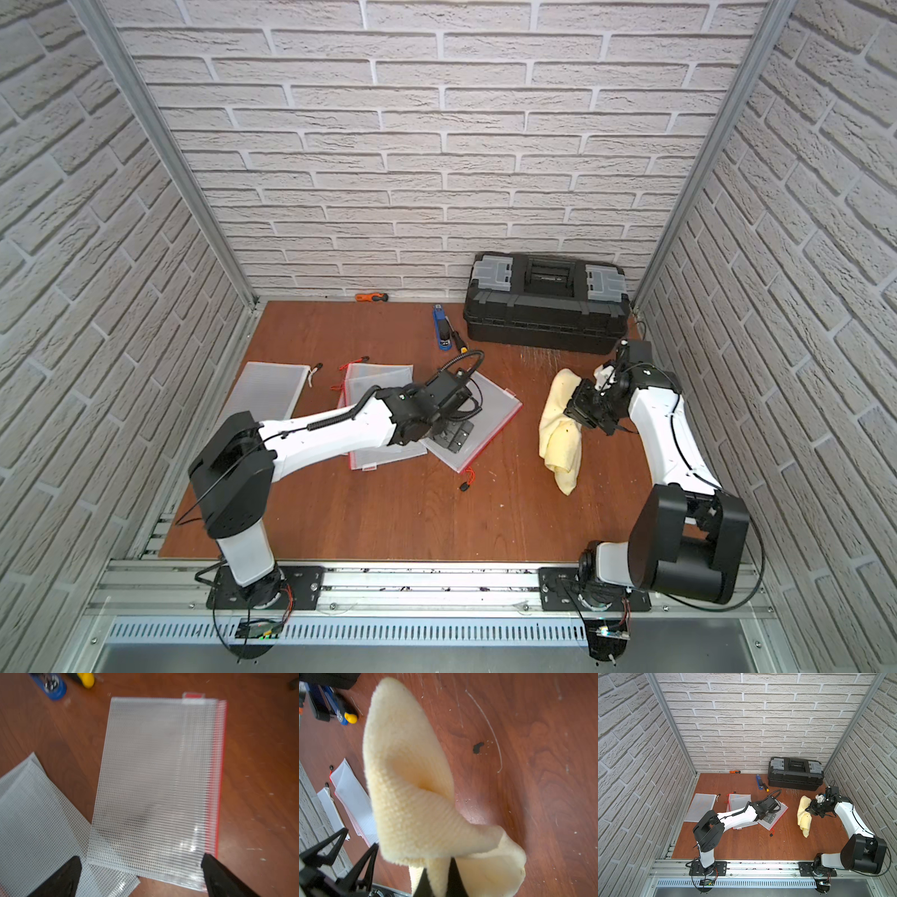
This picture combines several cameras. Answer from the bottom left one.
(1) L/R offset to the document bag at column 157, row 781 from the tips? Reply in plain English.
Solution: For the document bag at column 157, row 781: 1.9 centimetres to the right.
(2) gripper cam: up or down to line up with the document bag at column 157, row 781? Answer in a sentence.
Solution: Go up to aim at the document bag at column 157, row 781.
